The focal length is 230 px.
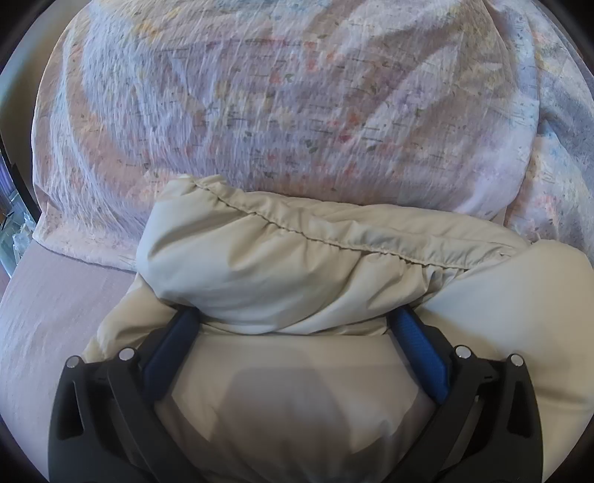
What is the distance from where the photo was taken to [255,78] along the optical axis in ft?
0.651

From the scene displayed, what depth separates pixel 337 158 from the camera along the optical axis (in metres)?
0.260

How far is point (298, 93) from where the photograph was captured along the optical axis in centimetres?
21.1

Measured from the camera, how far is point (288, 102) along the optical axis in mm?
218

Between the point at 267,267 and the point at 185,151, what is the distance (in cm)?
24.9

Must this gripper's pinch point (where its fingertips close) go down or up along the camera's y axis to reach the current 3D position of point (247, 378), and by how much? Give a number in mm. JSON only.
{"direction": "down", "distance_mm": 24}

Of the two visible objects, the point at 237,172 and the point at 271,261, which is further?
the point at 237,172

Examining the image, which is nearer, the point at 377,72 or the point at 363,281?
the point at 363,281

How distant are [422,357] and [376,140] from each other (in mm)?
243

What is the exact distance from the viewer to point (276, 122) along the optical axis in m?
0.234

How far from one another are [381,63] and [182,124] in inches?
9.70

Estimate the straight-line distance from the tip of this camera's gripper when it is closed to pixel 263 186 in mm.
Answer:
198

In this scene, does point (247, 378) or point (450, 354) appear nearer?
point (450, 354)

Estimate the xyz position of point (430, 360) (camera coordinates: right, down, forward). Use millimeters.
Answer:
(52, 45, 69)

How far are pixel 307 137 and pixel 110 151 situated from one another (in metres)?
0.300

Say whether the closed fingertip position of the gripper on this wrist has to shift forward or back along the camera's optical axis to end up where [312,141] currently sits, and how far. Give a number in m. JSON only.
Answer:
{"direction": "forward", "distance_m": 0.117}

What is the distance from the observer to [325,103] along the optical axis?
218 millimetres

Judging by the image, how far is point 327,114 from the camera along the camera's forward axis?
0.743 feet

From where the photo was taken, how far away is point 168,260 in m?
0.091

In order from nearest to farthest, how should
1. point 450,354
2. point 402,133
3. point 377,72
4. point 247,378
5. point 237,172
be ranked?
1. point 450,354
2. point 247,378
3. point 377,72
4. point 402,133
5. point 237,172

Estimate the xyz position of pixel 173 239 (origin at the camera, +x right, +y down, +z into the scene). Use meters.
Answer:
(-0.056, -0.003, 0.093)

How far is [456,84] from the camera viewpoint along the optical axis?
0.571 feet

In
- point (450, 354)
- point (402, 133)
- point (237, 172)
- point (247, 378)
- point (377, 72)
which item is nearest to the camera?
point (450, 354)

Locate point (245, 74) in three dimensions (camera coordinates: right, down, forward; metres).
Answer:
(-0.055, -0.187, 0.195)

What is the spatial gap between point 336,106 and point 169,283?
9.35 inches

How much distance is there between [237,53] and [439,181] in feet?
0.999

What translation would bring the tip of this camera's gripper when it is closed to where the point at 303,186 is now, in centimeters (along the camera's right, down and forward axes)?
(0.9, -11.0, 15.7)
